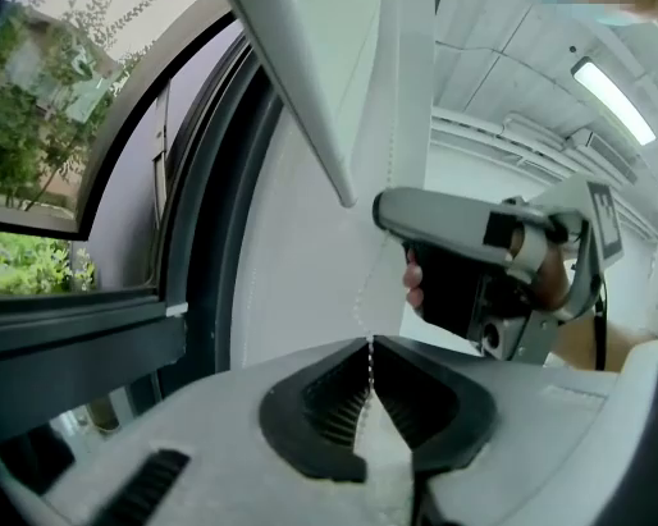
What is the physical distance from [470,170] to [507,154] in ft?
1.647

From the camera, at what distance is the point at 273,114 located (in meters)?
0.235

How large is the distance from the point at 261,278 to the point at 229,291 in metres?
0.047

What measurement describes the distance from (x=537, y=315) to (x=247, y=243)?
1.021ft

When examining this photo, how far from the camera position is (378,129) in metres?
0.232

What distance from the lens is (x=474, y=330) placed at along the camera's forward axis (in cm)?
12.5

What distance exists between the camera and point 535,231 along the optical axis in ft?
0.235

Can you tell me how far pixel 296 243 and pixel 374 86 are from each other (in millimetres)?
280

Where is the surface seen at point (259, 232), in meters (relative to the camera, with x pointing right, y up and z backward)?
(-0.097, 0.041, -0.264)

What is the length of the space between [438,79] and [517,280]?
2.133m

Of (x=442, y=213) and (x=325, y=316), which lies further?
(x=325, y=316)

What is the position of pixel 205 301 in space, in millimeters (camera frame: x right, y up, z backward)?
(-162, -51, -238)

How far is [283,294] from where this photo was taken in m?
0.259

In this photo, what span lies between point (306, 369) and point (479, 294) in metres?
0.135

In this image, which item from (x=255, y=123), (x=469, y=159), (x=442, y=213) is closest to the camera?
(x=442, y=213)

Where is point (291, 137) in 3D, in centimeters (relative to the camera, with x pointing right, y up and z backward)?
(-6.2, 18.4, -25.5)

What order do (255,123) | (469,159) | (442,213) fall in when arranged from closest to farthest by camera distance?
(442,213), (255,123), (469,159)

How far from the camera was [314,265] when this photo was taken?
0.822 feet

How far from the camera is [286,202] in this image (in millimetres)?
258

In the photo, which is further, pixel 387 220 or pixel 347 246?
pixel 347 246

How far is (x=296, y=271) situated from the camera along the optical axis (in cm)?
25.5

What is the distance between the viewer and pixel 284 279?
0.259m

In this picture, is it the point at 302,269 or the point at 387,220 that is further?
the point at 302,269
